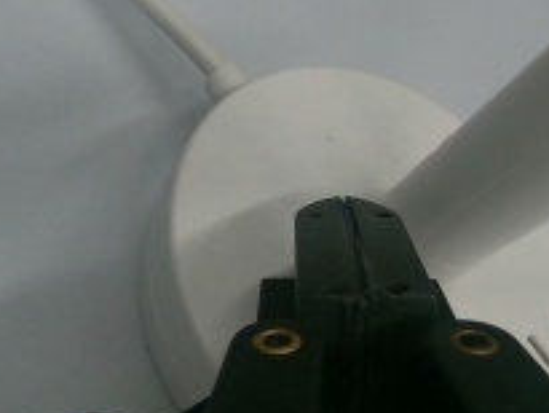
The nearer to the camera, of the spot at pixel x=253, y=296 and the spot at pixel x=247, y=60, is the spot at pixel x=253, y=296.
In this photo, of the spot at pixel x=287, y=4 and the spot at pixel x=145, y=215, the one closer to the camera is the spot at pixel x=145, y=215.
The spot at pixel x=121, y=288 lies at roughly 12.9 centimetres from the camera.
The spot at pixel x=344, y=89 and the spot at pixel x=464, y=347 differ in depth, and the closer of them is the spot at pixel x=464, y=347.
A straight line from the spot at pixel x=253, y=296 to the spot at pixel x=247, y=60 would be 9.6 centimetres long.
The Euclidean distance from the spot at pixel x=287, y=4 to the spot at pixel x=344, y=89 measures 7.1 centimetres.
